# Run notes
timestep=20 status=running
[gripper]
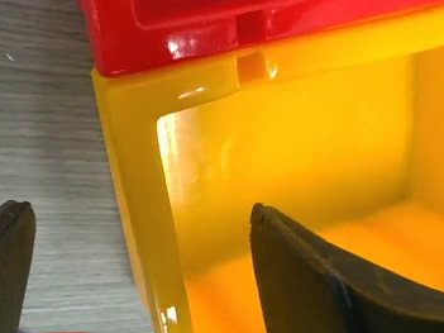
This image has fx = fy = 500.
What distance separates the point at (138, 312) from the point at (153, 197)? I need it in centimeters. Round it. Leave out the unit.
12

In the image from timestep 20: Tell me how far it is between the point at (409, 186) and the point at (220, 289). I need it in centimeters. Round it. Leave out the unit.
11

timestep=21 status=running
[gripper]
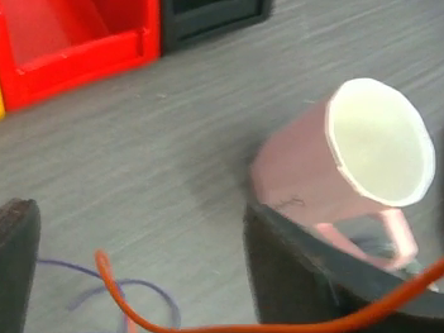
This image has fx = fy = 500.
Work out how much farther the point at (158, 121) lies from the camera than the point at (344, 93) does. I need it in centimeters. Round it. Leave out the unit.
6

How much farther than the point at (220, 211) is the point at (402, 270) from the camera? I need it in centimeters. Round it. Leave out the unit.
6

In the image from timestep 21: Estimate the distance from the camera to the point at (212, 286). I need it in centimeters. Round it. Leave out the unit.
36

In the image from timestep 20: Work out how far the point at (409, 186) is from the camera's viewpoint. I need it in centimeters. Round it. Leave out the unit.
26

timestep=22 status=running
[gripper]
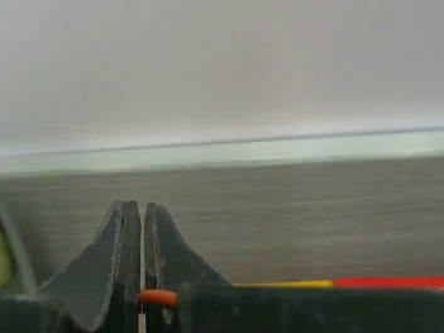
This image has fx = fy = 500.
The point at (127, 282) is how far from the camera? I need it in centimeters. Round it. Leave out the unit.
8

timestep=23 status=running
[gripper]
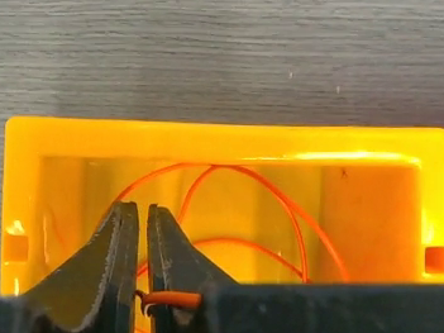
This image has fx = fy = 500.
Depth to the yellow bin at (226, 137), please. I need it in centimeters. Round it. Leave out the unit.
13

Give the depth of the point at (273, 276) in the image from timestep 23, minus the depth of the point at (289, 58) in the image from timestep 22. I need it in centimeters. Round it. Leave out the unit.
-20

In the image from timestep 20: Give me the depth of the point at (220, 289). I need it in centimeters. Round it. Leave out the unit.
21

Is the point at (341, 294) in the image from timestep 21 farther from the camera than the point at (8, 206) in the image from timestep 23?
No

